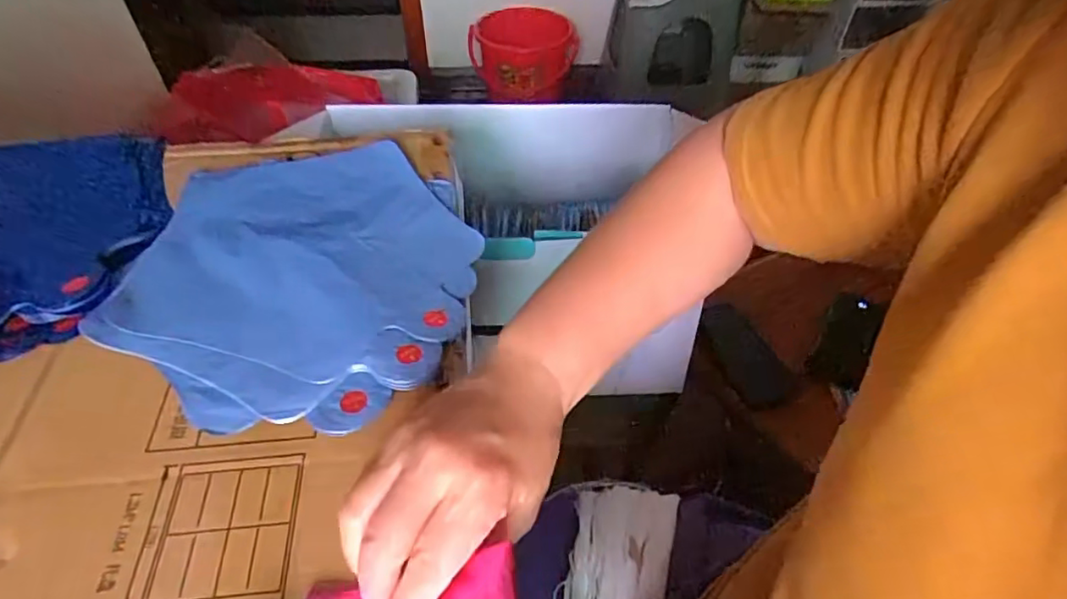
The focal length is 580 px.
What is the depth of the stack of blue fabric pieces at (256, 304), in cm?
40.9
